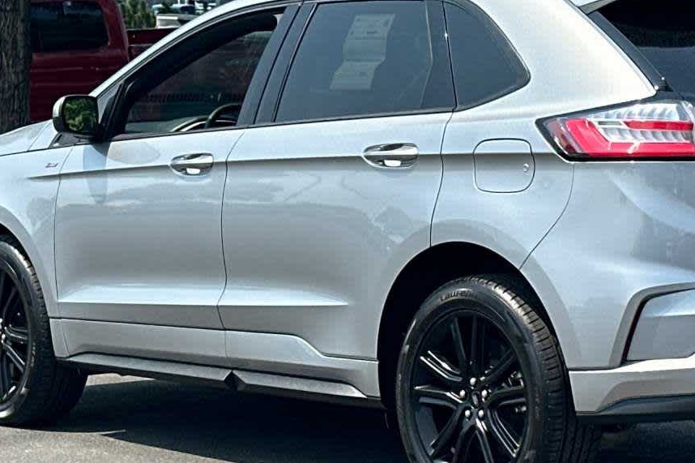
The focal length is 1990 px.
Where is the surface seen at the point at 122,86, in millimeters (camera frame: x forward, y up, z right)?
(8088, 583, -903)

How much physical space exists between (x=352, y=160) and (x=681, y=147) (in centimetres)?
134

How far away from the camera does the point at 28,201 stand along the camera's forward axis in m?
8.38

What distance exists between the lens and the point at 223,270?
746cm

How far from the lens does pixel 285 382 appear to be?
7237 mm

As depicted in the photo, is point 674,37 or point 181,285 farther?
point 181,285

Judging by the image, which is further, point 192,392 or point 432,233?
point 192,392

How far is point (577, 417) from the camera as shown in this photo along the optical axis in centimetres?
619

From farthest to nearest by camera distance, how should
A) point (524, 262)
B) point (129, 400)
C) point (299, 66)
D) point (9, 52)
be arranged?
point (9, 52), point (129, 400), point (299, 66), point (524, 262)

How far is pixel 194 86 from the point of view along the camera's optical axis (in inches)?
313

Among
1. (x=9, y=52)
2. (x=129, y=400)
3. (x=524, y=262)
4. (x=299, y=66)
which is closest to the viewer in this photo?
(x=524, y=262)

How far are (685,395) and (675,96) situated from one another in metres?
0.91

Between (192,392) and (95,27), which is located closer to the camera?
(192,392)

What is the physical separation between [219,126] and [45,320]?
4.07 feet

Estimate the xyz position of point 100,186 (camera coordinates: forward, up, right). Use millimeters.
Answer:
(8037, 178, -984)

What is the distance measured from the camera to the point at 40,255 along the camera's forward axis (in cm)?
832

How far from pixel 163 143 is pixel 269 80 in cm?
59

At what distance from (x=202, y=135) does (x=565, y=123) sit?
6.25 feet

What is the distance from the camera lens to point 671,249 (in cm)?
597

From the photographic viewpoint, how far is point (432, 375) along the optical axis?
666 cm

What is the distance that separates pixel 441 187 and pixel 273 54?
123 cm

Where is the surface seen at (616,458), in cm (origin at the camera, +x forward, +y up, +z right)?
(771, -88, 105)

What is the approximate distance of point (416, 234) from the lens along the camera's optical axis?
21.7 feet
